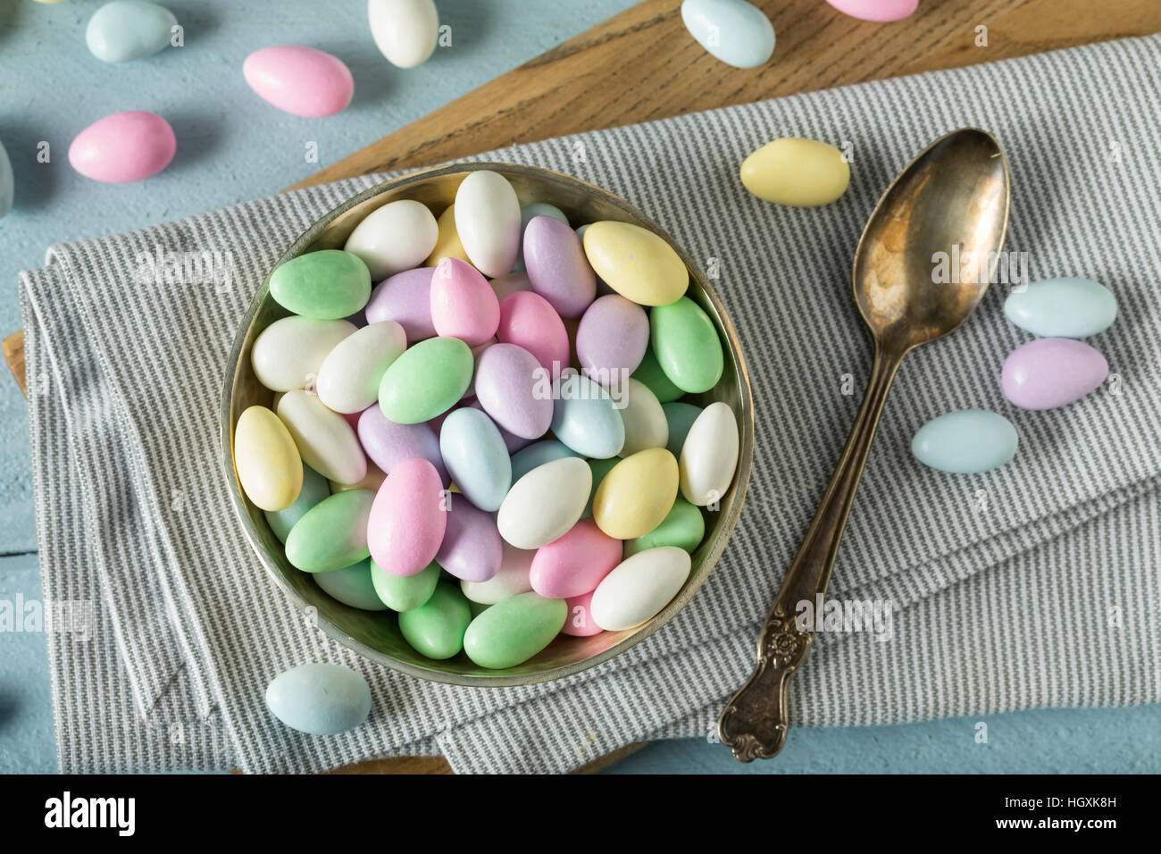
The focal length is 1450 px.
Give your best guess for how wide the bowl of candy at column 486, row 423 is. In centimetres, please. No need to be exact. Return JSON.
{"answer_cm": 11}

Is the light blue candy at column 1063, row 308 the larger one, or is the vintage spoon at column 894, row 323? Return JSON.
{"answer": "vintage spoon"}

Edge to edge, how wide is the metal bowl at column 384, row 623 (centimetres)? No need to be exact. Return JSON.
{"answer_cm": 11}

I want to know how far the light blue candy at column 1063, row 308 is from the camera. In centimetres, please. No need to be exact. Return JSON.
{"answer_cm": 34}

